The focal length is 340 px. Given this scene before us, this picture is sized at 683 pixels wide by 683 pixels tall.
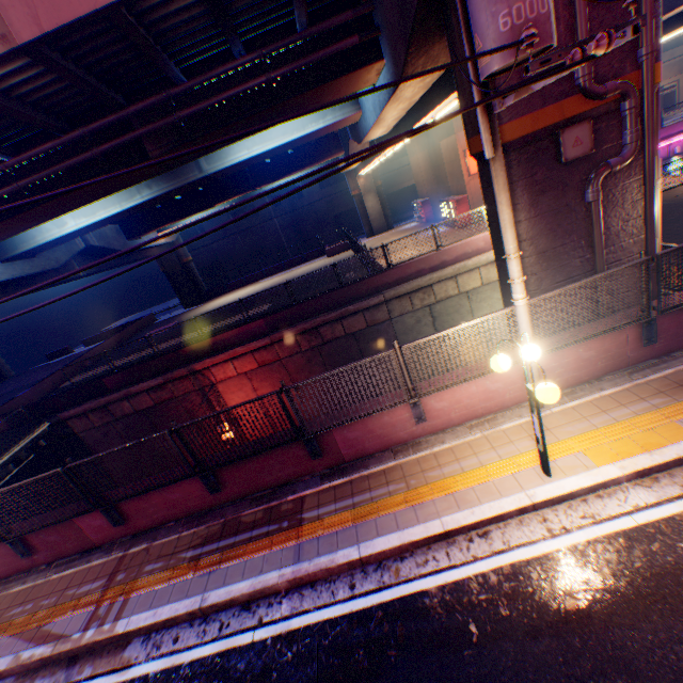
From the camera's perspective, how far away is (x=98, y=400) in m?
17.8

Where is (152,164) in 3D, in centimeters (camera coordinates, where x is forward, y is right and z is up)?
(339, -188, 175)

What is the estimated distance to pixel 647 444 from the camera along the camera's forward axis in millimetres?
5297

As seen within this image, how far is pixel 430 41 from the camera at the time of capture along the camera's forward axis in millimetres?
7684

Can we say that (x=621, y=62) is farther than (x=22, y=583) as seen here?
No

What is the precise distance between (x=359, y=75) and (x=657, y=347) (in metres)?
10.1

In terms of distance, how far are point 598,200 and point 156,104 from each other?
1094cm

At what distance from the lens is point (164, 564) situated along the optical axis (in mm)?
6605

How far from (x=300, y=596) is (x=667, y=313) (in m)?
8.24

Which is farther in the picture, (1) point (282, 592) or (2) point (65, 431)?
(2) point (65, 431)

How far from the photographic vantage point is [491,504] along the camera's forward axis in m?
5.34

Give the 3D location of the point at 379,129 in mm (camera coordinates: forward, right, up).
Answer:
(14961, 1660, 9280)

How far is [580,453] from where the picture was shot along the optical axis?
558 cm

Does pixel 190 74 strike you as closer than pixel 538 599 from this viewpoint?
No

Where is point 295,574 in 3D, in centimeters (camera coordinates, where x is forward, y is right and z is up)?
(545, -74, -372)

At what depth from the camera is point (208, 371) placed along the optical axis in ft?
58.3

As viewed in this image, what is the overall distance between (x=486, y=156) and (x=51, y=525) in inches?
421

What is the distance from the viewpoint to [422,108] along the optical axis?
1184cm

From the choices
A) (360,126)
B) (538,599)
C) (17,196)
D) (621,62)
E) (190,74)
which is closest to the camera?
(538,599)

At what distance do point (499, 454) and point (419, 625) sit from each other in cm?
300

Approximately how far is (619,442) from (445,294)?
481 inches

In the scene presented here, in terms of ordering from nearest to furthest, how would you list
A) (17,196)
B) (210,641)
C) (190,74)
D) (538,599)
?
(538,599) → (210,641) → (190,74) → (17,196)

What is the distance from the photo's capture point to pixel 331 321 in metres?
17.2
